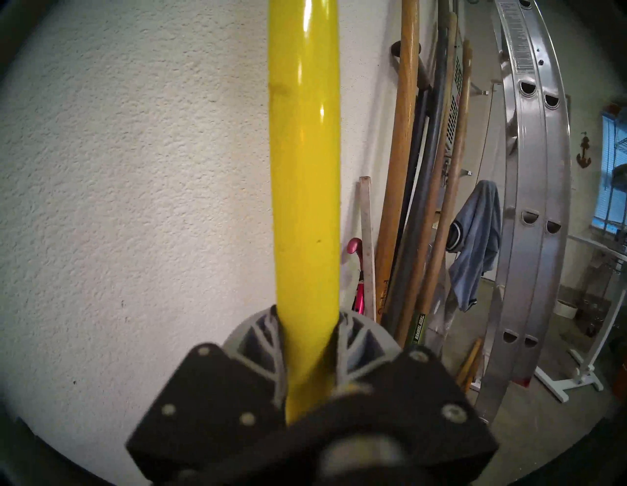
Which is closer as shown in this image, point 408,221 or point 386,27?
point 386,27

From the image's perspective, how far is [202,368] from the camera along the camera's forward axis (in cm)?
6.9

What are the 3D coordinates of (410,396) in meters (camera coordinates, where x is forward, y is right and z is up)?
(0.061, 0.027, -0.043)

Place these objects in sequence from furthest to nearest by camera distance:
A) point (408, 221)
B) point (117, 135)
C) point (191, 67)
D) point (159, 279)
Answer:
point (408, 221) → point (159, 279) → point (191, 67) → point (117, 135)

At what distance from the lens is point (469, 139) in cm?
229.5

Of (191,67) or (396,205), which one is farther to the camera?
(396,205)

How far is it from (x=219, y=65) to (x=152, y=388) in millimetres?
322

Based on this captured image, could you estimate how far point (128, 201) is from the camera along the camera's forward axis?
0.17 meters

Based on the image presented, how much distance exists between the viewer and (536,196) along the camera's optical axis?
0.47 meters

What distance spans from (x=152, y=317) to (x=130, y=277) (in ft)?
0.15

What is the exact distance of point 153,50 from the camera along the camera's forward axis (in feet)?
0.47

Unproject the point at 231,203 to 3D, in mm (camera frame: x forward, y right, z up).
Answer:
(246, -84, 40)

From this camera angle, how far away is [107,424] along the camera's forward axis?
176mm

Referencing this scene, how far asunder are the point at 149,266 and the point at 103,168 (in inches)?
3.44

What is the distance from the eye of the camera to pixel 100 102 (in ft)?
0.42

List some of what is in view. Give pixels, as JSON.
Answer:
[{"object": "pole", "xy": [306, 168]}]

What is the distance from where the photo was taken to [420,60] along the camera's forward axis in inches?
18.15

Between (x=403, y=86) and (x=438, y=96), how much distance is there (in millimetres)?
265
